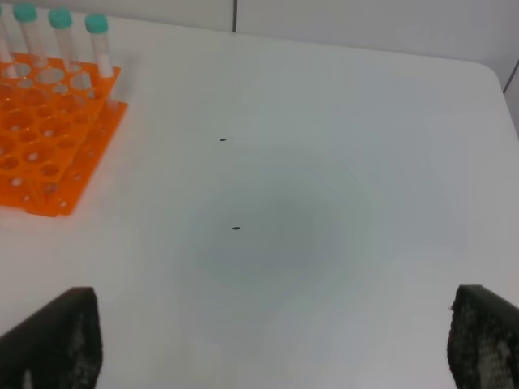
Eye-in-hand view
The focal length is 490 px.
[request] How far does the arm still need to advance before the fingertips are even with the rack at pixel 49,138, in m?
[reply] 0.344 m
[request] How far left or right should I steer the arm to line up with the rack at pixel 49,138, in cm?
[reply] left 18.5 cm
